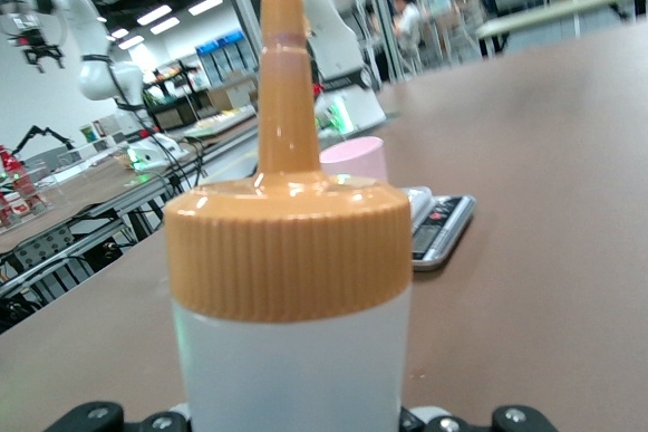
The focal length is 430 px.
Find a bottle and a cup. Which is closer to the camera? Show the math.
Bottle: pixel (291, 324), depth ≈ 7.4 cm
Cup: pixel (355, 157), depth ≈ 46.6 cm
Compare the depths: 7.4 < 46.6
Closer to the camera: bottle
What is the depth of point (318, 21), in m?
0.98
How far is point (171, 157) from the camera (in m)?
1.61
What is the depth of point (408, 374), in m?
0.33
